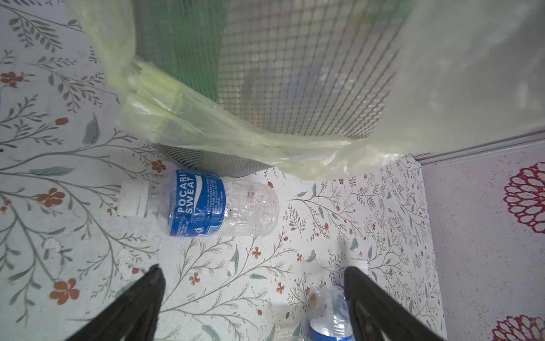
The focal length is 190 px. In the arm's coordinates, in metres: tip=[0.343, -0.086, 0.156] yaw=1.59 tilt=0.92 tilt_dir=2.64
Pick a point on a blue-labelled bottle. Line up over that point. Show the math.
Blue-labelled bottle: pixel (197, 204)
Where the gripper would land: (186, 250)
Error right in the image ~ -0.010 m, after correcting for the viewing angle (in raw pixels, the point is right of the landing spot)
Error up in the image ~ 0.041 m
Image right, in the arm's axes = (cos(yaw), sin(yaw)) = (cos(1.59), sin(1.59)) = (-0.019, 1.000)
Image up, in the arm's axes = (-sin(yaw), cos(yaw)) = (-1.000, -0.019)
Move = error right * image right + error up * image up = -0.010 * (-0.019, 1.000) + 0.041 * (-1.000, -0.019) = (-0.041, -0.011) m
Target = tip + move = (0.343, -0.086) + (-0.041, -0.011) = (0.302, -0.097) m
Distance to move = sqrt((-0.041)**2 + (-0.011)**2) = 0.042 m
Already lined up (within 0.02 m)? 0.042 >= 0.02, so no
